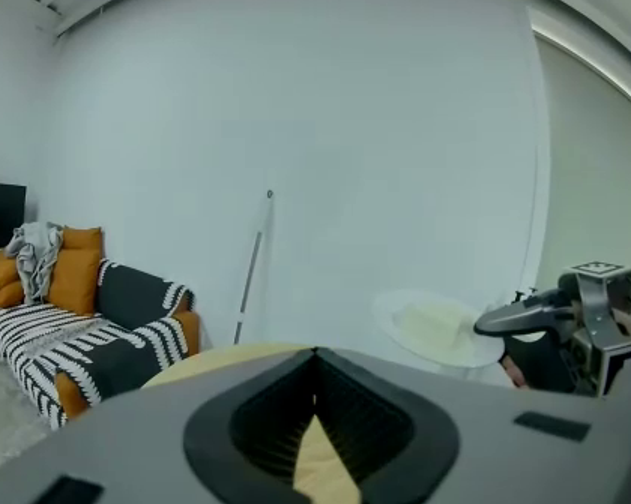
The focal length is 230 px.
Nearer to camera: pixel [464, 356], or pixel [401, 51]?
Pixel [464, 356]

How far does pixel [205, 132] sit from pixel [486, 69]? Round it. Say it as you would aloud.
Fifty-two inches

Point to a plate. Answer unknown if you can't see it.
[436, 327]

